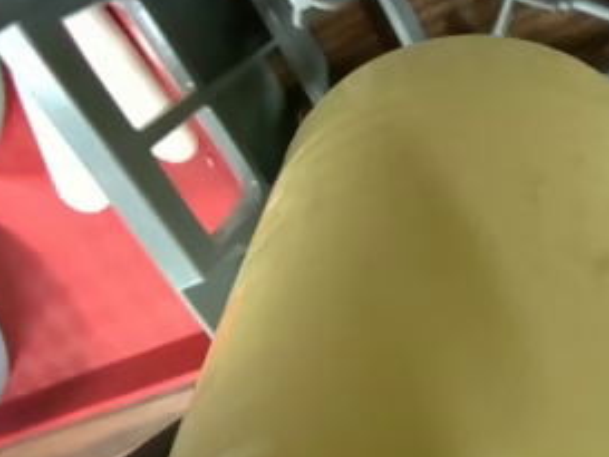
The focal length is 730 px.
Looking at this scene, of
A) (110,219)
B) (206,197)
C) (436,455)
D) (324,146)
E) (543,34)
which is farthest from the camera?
(110,219)

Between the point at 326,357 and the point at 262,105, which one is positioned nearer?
the point at 326,357

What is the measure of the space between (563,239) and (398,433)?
0.095 feet

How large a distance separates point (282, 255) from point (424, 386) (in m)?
0.027

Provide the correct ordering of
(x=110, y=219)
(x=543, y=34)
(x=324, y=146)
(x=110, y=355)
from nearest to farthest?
(x=324, y=146), (x=543, y=34), (x=110, y=219), (x=110, y=355)

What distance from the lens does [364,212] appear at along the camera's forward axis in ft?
0.272

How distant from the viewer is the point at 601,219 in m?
0.080

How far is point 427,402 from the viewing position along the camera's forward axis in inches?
2.57

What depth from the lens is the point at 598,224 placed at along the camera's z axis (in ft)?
0.261

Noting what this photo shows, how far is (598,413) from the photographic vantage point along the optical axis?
6.4 cm

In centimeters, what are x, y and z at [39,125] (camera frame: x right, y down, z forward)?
(-9.4, -3.8, 28.7)

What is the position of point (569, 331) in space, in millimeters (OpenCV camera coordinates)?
(26, 10, 69)

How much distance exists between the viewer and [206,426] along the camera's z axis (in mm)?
76

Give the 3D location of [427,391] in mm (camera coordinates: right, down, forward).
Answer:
(11, 15, 66)

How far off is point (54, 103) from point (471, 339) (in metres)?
0.121

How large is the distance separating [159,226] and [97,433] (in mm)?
250

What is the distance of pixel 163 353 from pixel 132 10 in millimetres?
186

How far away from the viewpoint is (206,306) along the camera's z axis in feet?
0.588

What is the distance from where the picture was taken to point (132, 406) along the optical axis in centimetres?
36.9

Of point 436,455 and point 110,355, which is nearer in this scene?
point 436,455

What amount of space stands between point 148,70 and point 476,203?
0.198 meters

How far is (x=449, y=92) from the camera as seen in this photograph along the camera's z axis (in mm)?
96

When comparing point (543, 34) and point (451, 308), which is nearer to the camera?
point (451, 308)
